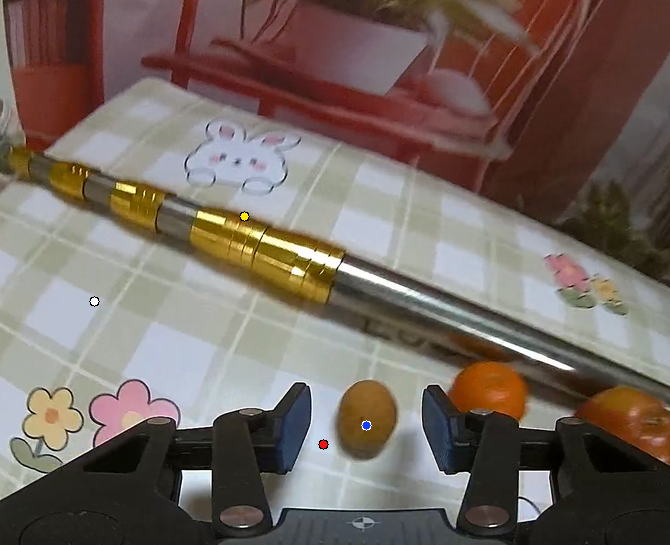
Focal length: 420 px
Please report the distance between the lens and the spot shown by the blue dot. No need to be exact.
16 cm

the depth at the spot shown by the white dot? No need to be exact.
18 cm

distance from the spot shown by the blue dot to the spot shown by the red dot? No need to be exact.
2 cm

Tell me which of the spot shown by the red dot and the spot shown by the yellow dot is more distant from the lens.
the spot shown by the yellow dot

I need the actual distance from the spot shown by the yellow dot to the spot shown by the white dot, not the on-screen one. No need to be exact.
9 cm

